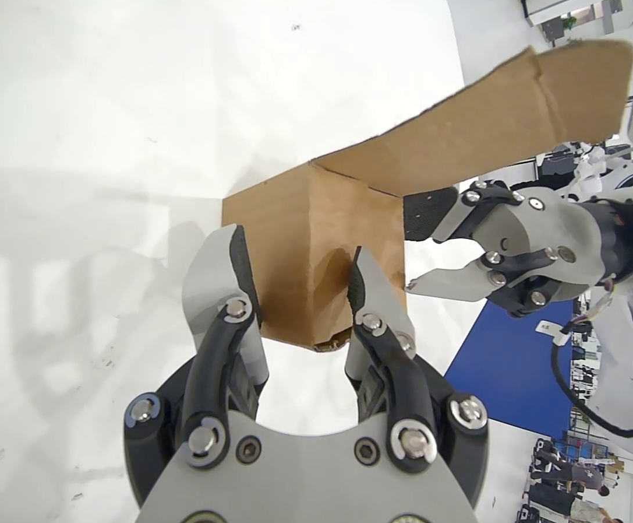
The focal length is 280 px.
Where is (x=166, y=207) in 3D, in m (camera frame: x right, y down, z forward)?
(-0.083, -0.030, 0.150)

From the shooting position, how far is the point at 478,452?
6.6cm

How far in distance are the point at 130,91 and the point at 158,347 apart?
0.137 meters

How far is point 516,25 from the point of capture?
403.4 centimetres

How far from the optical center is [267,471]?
0.179 ft

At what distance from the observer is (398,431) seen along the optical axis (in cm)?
6.0

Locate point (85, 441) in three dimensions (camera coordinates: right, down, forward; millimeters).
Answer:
(-111, 86, 123)

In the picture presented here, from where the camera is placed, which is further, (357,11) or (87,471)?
(357,11)

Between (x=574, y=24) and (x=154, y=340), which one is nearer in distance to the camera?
(x=154, y=340)

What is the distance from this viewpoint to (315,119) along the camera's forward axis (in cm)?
23.3

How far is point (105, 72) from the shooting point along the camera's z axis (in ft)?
0.417

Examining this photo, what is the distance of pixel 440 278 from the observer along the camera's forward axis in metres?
0.158

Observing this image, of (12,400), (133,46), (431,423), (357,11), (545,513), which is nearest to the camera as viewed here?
(431,423)

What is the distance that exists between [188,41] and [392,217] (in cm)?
16.2

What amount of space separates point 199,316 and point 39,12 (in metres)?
0.160

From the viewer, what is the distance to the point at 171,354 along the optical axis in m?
0.152

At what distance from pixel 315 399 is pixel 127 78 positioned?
0.253 meters

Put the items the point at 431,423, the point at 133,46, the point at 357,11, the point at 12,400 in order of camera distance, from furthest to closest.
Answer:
the point at 357,11, the point at 133,46, the point at 12,400, the point at 431,423

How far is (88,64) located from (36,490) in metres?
0.201

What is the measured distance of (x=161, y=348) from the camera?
148 millimetres

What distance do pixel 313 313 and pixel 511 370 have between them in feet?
3.621

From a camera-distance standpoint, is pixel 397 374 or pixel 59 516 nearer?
pixel 397 374

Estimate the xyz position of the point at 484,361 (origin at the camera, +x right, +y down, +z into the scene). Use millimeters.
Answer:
(595, 355, 993)
